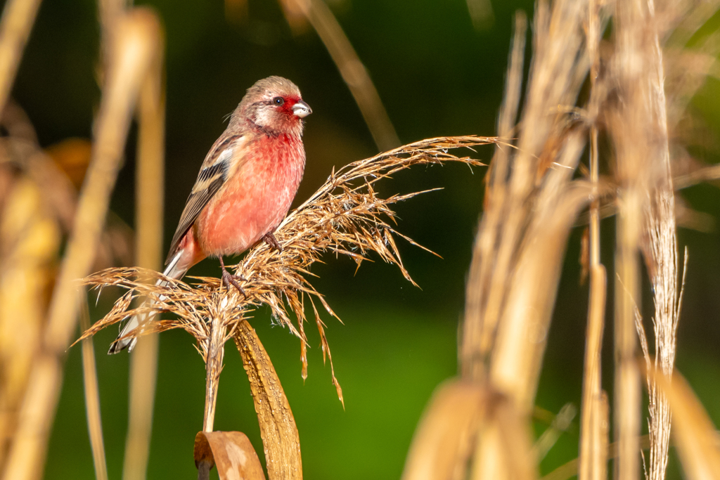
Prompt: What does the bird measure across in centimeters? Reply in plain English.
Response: To grasp the bird, the gripper must open about 4.6 cm.

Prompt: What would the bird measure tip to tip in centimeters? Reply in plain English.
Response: At its longest, the bird measures roughly 14.5 cm.

